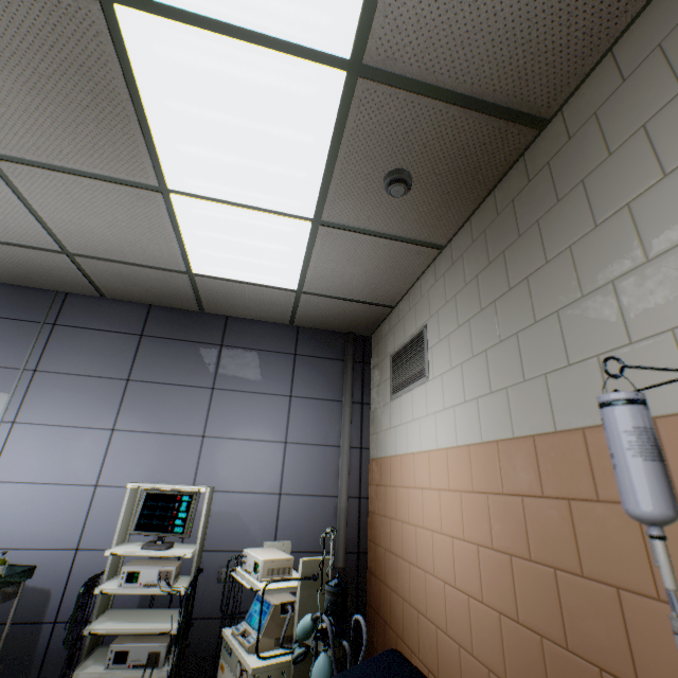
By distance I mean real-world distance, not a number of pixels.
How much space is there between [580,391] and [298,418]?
2776mm

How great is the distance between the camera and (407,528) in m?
2.57

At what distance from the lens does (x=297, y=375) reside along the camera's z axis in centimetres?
381

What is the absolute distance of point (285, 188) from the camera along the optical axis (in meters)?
2.13

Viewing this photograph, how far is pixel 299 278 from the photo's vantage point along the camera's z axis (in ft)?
10.1

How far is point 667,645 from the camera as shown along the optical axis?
3.09 feet

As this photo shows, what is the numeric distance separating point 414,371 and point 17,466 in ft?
11.6

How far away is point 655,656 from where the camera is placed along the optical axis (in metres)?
0.97

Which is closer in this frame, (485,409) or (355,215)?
(485,409)

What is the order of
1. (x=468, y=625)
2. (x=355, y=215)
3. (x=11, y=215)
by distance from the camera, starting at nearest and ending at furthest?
(x=468, y=625), (x=355, y=215), (x=11, y=215)

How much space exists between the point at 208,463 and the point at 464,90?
345 cm

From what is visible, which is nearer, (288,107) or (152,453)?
(288,107)

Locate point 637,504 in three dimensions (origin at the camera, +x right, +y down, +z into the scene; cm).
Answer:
(36, 20, 41)

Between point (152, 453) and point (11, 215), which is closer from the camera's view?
point (11, 215)

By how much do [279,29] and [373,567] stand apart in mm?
3821

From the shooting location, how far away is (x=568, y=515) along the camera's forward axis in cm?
129

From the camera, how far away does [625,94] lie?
1.30 m

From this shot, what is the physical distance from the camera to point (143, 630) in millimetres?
2186

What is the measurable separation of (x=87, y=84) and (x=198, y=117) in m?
0.50

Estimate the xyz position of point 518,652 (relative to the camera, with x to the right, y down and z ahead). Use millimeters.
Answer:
(755, 1317, 1426)

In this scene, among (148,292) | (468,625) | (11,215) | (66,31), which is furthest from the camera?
(148,292)

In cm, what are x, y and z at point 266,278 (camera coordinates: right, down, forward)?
(-66, -56, 311)

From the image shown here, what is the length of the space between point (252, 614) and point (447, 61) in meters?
3.18
